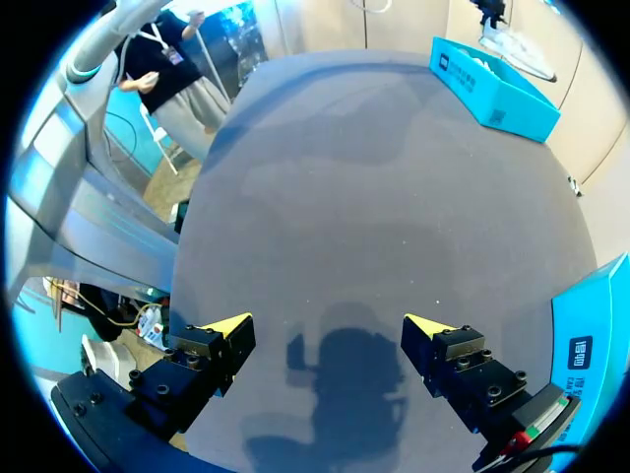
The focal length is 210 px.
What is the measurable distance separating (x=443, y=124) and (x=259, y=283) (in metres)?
0.460

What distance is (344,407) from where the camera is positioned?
189mm

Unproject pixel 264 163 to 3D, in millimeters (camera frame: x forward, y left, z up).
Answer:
(339, 115, 142)

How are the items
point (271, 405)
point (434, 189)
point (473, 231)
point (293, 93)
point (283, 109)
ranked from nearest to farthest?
point (271, 405), point (473, 231), point (434, 189), point (283, 109), point (293, 93)

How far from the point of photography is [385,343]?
0.214 m

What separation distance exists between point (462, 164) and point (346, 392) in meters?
0.397

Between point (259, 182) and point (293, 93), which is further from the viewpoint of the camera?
point (293, 93)

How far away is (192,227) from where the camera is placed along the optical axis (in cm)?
30.8

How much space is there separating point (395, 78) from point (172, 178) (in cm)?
201.4

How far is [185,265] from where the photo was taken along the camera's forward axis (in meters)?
0.282

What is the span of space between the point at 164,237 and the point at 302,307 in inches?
23.07

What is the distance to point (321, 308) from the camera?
0.239 m

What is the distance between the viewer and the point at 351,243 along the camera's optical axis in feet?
0.868

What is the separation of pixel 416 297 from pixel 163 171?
244.8 cm

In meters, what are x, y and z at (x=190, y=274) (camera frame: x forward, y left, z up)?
(0.274, 0.220, -0.051)

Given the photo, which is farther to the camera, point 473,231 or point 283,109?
point 283,109

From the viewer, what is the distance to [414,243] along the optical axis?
255 millimetres

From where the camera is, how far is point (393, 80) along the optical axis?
42.7cm

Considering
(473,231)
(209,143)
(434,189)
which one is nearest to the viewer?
(473,231)

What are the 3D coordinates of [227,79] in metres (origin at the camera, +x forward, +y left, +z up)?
(1.482, 1.064, 1.720)

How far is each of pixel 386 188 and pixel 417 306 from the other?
6.75 inches

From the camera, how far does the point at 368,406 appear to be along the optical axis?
186 mm

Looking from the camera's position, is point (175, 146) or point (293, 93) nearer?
point (293, 93)
